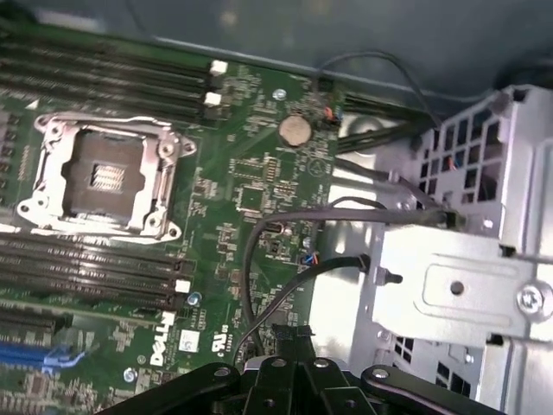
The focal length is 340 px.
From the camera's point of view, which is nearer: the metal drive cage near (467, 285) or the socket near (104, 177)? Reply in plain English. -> Checking the metal drive cage near (467, 285) against the socket near (104, 177), the one with less depth is the metal drive cage.
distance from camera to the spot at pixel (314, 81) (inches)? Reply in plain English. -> Judging by eye, the spot at pixel (314, 81) is 9.0 inches from the camera.
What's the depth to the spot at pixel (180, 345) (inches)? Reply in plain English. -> The range from the camera to the spot at pixel (180, 345) is 8.5 inches.
